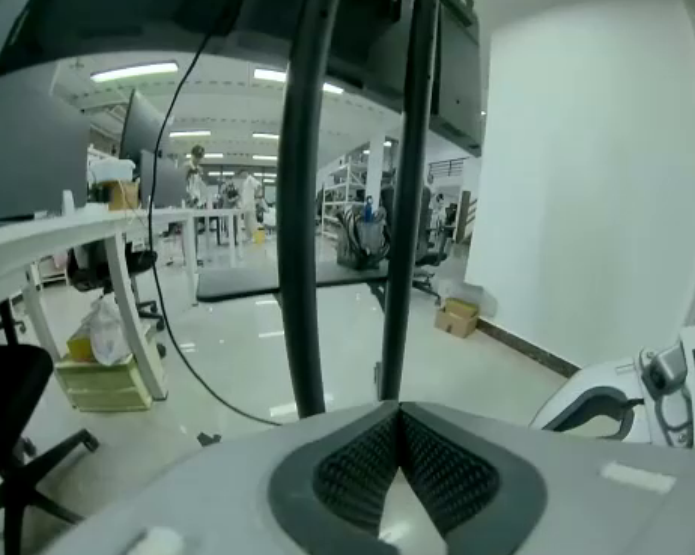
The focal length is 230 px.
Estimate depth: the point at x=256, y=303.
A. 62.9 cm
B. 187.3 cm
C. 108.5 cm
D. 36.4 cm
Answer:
B. 187.3 cm
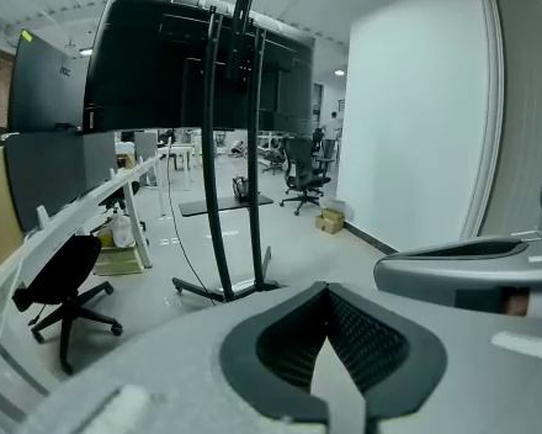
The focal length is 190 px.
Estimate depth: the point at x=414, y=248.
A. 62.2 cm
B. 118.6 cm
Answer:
B. 118.6 cm
